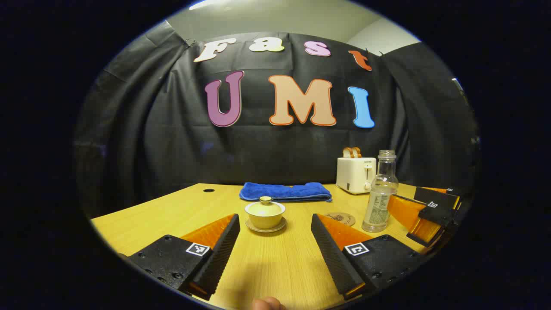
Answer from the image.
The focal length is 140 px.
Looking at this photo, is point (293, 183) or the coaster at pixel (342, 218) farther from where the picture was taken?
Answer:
point (293, 183)
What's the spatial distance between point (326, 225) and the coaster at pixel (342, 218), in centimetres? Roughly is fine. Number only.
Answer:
22
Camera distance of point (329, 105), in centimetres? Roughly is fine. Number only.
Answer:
61
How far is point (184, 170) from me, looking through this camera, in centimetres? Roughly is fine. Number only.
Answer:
65
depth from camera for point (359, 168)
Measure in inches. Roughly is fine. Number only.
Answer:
17
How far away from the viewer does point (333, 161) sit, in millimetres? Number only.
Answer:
649
